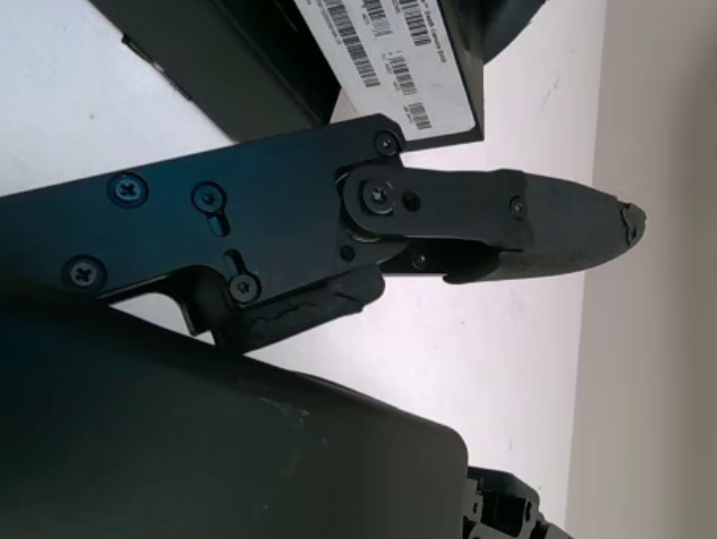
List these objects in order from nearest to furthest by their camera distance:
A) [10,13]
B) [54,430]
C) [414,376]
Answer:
[54,430], [10,13], [414,376]

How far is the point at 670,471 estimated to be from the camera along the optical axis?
671mm

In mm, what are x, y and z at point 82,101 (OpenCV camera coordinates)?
(-79, -48, 187)

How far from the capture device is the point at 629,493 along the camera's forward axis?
0.68 m

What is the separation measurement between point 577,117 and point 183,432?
0.77 meters

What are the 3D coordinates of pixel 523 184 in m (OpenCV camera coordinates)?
(0.027, -0.014, 0.099)

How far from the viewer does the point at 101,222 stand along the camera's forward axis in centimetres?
7.3

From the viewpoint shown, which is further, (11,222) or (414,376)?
(414,376)

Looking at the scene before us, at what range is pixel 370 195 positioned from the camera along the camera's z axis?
8.7 cm

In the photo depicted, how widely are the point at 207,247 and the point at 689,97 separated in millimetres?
946

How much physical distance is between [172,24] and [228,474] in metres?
0.16

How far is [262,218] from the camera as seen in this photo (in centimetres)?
8.1

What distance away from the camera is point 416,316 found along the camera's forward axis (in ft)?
1.12

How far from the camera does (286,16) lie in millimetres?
204

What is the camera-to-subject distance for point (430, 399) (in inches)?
13.85

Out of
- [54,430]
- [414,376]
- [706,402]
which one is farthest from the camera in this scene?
[706,402]

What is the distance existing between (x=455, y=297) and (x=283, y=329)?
307mm

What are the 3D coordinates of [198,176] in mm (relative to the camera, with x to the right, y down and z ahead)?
(-19, -11, 78)

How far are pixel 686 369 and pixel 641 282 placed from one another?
126 mm

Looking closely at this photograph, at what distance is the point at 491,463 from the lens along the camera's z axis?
424 millimetres

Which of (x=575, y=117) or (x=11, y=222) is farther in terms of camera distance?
(x=575, y=117)

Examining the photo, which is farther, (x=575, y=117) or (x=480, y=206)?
(x=575, y=117)

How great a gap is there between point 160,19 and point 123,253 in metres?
0.14
